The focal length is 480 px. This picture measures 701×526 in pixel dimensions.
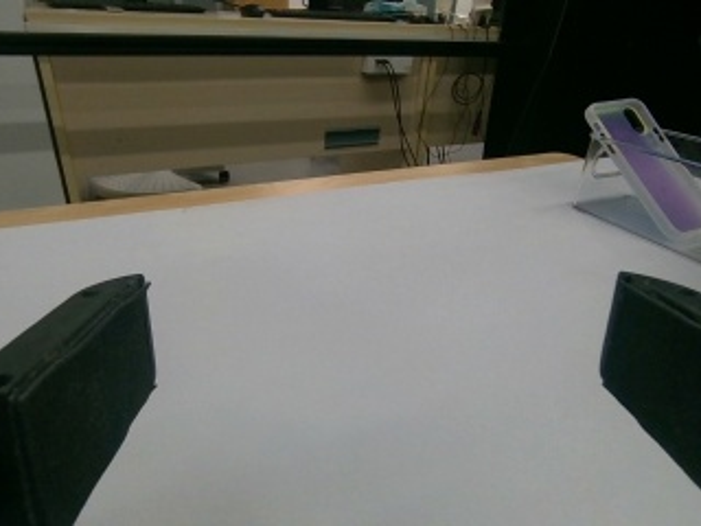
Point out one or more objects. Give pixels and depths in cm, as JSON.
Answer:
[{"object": "phone case", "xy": [651, 167], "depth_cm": 43.1}]

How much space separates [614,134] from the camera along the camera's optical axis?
446mm

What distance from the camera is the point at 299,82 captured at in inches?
57.10

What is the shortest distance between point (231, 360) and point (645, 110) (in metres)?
0.459

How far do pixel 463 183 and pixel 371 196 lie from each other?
11.9 cm

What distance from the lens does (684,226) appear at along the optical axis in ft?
1.356

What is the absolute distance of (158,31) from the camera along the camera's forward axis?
1.173m

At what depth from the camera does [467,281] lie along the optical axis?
0.336 m

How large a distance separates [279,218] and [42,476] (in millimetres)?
363

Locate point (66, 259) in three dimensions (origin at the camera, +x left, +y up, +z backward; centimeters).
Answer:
(20.1, 0.2, -32.4)

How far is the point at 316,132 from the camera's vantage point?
5.125 ft

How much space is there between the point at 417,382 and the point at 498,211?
26.8 centimetres

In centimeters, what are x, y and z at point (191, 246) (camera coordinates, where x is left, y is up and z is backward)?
(12.1, 1.3, -35.6)

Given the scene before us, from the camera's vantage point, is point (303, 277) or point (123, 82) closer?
point (303, 277)

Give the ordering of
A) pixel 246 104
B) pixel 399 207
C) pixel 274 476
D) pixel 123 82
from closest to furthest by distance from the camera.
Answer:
pixel 274 476, pixel 399 207, pixel 123 82, pixel 246 104

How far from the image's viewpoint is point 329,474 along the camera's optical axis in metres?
0.190

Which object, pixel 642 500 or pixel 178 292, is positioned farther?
pixel 178 292

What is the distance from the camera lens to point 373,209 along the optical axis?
0.446 m
